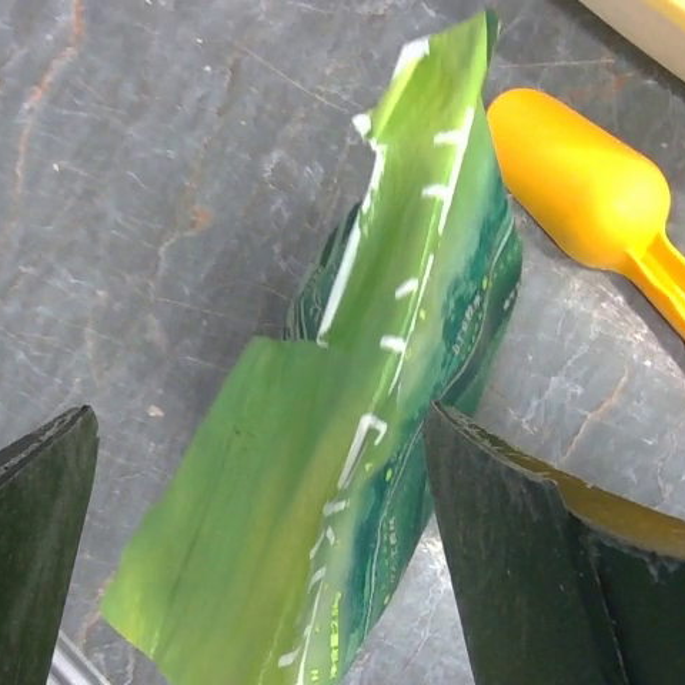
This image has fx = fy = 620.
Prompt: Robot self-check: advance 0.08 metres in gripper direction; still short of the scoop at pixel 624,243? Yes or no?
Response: yes

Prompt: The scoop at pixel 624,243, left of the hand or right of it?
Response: Confirmed: right.

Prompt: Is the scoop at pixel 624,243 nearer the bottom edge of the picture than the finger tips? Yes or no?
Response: No.

